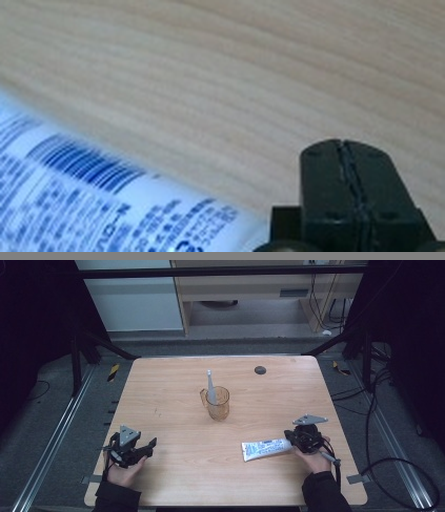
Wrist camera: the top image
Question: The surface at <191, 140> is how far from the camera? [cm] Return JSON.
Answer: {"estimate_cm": 15.9}

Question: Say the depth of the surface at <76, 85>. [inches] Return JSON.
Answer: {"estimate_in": 7.0}

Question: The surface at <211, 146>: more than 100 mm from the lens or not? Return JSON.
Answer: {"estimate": true}

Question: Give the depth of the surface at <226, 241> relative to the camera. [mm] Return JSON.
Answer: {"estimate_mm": 115}

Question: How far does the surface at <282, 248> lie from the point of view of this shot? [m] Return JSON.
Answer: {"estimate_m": 0.074}

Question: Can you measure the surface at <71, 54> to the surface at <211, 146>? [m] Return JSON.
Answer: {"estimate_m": 0.066}

